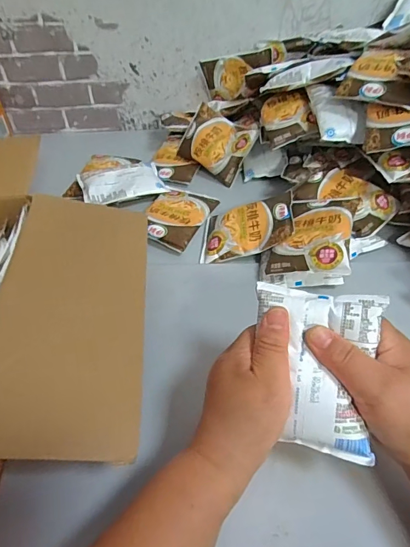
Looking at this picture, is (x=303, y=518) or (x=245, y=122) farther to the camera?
(x=245, y=122)

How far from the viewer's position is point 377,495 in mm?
327

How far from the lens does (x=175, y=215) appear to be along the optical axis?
58.1 centimetres

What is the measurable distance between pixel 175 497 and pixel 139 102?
0.715m

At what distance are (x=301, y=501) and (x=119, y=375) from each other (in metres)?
0.184

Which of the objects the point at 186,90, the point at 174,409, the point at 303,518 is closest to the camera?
the point at 303,518

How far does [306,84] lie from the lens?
1.856 feet

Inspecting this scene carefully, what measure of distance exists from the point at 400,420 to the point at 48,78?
2.613 feet

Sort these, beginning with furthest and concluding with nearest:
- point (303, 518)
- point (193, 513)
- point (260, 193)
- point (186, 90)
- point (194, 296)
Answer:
point (186, 90), point (260, 193), point (194, 296), point (303, 518), point (193, 513)

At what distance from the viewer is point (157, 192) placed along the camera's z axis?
0.623 meters

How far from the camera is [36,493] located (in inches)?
13.57

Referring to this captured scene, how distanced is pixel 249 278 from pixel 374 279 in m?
0.152

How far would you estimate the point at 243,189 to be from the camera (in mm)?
649

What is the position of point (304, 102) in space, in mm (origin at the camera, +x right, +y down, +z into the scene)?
(145, -250, 583)

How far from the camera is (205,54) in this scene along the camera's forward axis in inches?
28.13

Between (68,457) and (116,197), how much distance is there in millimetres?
411

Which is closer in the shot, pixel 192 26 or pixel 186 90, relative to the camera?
pixel 192 26

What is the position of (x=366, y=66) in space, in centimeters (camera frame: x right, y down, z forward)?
(21.3, -27.3, 52.6)

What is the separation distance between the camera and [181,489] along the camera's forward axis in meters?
0.266

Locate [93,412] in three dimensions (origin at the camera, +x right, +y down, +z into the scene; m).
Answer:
(-0.087, 0.109, 0.312)

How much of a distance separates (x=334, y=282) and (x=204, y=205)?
0.740ft

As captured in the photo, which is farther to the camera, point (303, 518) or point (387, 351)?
point (303, 518)

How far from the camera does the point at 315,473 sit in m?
0.342
